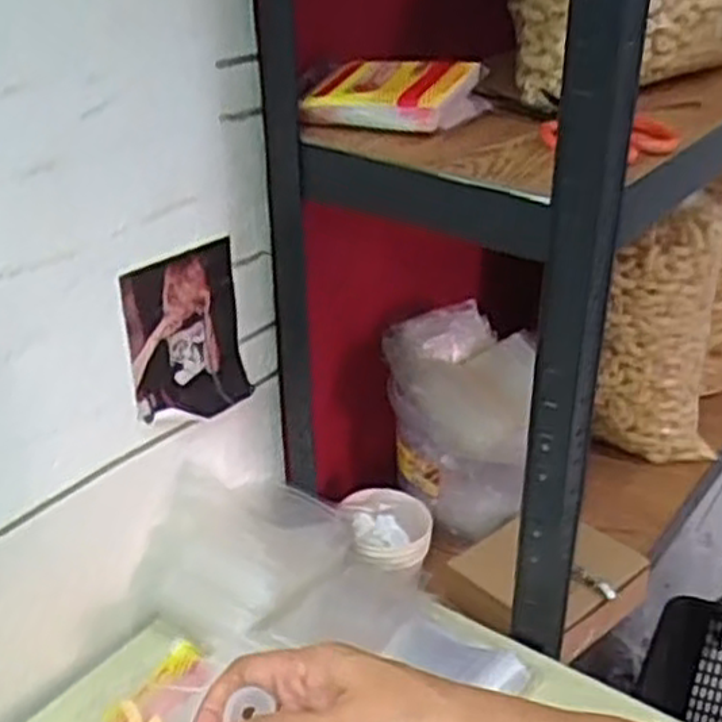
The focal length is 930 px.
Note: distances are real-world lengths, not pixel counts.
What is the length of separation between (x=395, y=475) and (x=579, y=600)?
0.876 ft

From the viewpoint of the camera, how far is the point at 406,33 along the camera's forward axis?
3.514 feet

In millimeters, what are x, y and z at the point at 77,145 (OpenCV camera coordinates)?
(-197, -150, 679)

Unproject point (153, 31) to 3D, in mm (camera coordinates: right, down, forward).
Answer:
(-143, -227, 670)

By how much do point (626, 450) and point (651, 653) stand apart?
424mm

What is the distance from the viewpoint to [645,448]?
1194mm

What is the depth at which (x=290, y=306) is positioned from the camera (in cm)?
88.5

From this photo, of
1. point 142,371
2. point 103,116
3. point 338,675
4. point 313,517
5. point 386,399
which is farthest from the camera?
point 386,399

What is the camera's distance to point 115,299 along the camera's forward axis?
2.411 ft

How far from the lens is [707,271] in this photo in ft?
3.564

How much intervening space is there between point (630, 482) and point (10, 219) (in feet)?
2.640

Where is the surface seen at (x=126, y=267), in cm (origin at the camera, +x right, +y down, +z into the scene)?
(-17.8, -7.1, 73.1)

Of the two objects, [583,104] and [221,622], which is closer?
[583,104]

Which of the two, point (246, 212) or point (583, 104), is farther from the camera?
point (246, 212)

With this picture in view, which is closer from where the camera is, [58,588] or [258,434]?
[58,588]

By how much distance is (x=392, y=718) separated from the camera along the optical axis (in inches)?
13.14

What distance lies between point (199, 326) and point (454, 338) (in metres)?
0.308

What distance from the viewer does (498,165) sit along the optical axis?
68.8 cm

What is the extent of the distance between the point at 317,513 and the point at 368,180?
1.109 feet

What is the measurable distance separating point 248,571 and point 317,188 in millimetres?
338

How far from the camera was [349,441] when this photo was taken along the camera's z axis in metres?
1.094

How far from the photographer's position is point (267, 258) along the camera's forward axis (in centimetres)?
84.7

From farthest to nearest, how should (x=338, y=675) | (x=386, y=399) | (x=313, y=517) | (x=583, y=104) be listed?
(x=386, y=399), (x=313, y=517), (x=583, y=104), (x=338, y=675)
